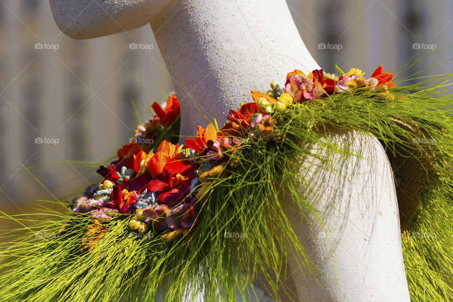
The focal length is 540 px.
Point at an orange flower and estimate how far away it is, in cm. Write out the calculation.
Pixel: (161, 157)
Opposite edges: (149, 171), (177, 143)
Size in the image = √((177 - 149)² + (171 - 143)²) = 40 px
True size ≈ 4.3 cm
Distance from the camera = focal length · true size / size in the image = 540 · 4.3 / 40 = 58.0 cm
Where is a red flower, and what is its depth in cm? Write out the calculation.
Pixel: (173, 181)
Opposite edges: (157, 199), (190, 163)
Size in the image = √((190 - 157)² + (199 - 163)²) = 49 px
True size ≈ 5.2 cm
Distance from the camera = focal length · true size / size in the image = 540 · 5.2 / 49 = 57.3 cm
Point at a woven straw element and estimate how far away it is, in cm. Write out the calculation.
Pixel: (409, 171)
Opposite edges: (406, 226), (410, 120)
Size in the image = √((410 - 406)² + (226 - 120)²) = 106 px
True size ≈ 11.9 cm
Distance from the camera = focal length · true size / size in the image = 540 · 11.9 / 106 = 60.6 cm
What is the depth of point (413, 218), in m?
0.640
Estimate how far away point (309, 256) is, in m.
0.515
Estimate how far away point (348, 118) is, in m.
0.523
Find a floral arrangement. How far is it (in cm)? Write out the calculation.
Pixel: (209, 159)
Opposite edges: (77, 213), (381, 65)
Size in the image = √((381 - 77)² + (213 - 65)²) = 338 px
True size ≈ 35.0 cm
Distance from the camera = focal length · true size / size in the image = 540 · 35.0 / 338 = 55.9 cm
